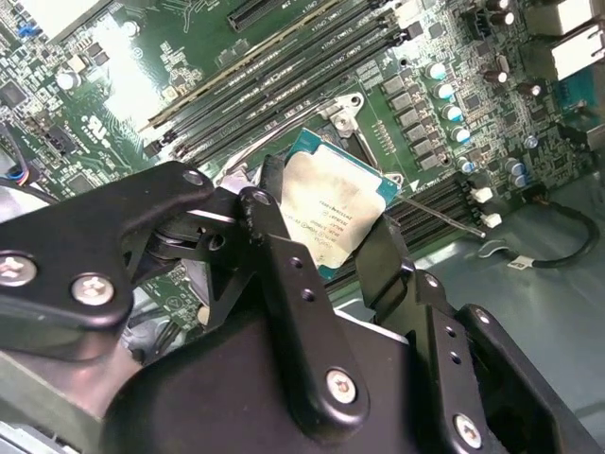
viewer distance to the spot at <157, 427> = 50 millimeters
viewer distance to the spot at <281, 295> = 75 millimeters
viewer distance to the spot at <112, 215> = 77 millimeters
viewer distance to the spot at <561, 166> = 237 millimeters
